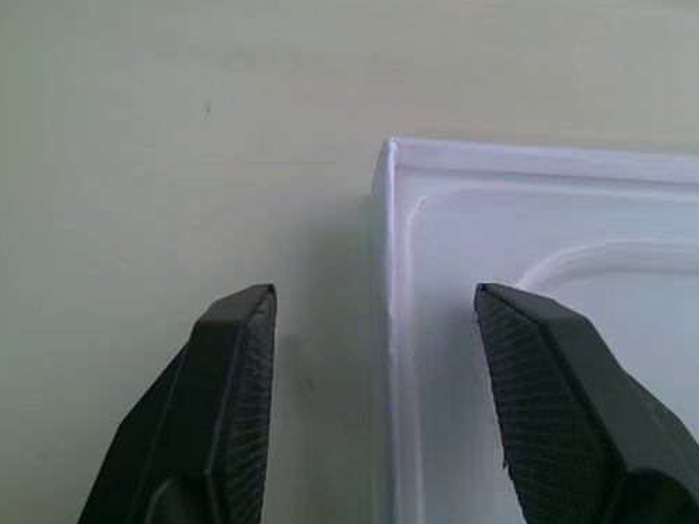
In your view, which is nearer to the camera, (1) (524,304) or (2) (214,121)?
(1) (524,304)

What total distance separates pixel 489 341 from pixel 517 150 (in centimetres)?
5.4

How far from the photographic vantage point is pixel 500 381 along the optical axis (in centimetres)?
8.8

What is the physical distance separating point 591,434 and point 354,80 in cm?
11.4

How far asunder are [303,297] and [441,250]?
0.031 metres

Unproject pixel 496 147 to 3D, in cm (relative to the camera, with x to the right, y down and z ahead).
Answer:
(3.4, -2.6, 12.9)

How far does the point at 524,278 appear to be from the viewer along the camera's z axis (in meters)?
0.118

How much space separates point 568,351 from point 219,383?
44mm

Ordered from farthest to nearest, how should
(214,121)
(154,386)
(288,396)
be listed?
(214,121) → (288,396) → (154,386)

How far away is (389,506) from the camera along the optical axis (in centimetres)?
9.0

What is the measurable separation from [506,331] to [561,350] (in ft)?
0.051

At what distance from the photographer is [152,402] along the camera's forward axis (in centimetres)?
6.7

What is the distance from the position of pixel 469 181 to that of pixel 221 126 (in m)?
0.064

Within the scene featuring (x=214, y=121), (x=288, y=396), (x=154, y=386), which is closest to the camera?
(x=154, y=386)

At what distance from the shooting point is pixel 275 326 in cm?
11.1

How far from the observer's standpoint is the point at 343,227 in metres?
0.122

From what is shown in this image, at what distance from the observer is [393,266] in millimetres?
113

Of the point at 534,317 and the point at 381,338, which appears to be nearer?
the point at 534,317

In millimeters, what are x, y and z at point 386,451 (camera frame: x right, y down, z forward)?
(6, 33, 97)

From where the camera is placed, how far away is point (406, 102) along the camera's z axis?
0.145 meters

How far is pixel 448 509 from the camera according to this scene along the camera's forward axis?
96 mm

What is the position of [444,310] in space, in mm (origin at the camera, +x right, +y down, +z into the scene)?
(19, 10, 112)

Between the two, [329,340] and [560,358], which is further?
[329,340]
